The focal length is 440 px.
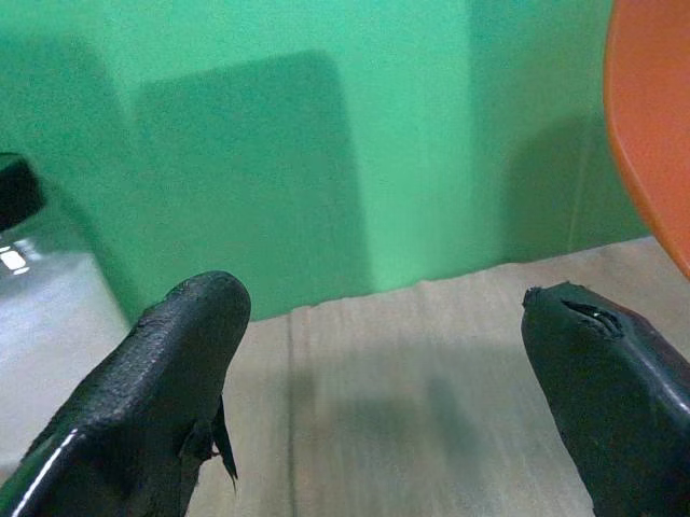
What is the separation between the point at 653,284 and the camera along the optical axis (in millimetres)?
295

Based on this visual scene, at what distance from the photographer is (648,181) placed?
188 mm

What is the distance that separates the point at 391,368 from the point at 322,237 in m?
0.10

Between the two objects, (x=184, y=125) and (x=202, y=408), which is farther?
(x=184, y=125)

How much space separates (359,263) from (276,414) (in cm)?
12.2

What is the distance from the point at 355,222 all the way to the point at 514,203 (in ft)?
0.39

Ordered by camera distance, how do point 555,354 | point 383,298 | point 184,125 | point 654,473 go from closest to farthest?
point 654,473, point 555,354, point 184,125, point 383,298

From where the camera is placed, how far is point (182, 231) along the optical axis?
29.3 centimetres

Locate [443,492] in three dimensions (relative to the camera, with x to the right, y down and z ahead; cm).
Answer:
(4.3, 10.7, 19.9)

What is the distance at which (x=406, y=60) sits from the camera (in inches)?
10.32

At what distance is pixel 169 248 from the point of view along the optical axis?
0.977 feet

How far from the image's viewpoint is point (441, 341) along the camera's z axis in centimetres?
27.9

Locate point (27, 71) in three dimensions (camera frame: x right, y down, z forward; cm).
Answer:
(-17.5, -10.2, 23.7)

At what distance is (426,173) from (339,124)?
0.07 metres

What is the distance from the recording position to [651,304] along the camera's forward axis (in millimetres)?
279

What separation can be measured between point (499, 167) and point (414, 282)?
0.341 ft

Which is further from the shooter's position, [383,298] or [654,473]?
[383,298]

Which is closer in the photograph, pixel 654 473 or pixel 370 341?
pixel 654 473

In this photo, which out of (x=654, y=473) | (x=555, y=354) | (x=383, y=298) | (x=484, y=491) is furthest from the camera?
(x=383, y=298)

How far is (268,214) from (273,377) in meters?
0.11

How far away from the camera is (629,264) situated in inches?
12.44

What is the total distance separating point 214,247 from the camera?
0.30 m

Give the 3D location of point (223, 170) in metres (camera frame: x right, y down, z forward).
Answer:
(-0.080, -0.056, 0.278)
